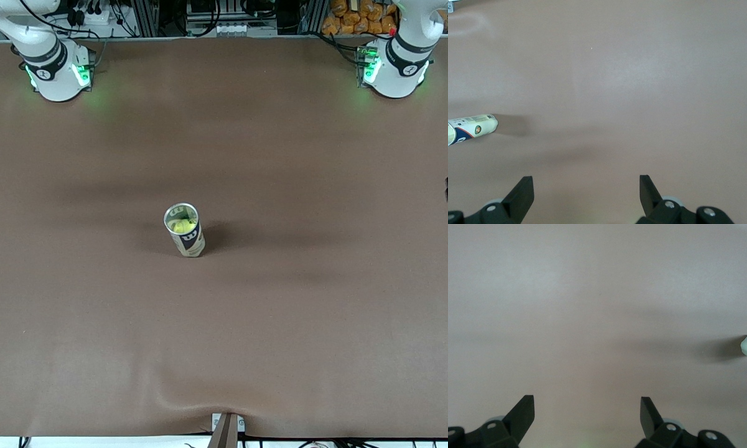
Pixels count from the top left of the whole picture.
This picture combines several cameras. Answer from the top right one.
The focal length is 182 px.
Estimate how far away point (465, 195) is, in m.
0.73
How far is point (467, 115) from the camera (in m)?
0.69
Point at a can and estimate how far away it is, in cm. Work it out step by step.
Pixel: (471, 128)
Edge pixels: (470, 116), (473, 137)
Apparent size = sqrt((473 - 470)**2 + (137 - 116)**2) = 21 px
True size ~ 6.9 cm
Depth = focal length * true size / apparent size = 182 * 6.9 / 21 = 59.8 cm
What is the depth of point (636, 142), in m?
0.67
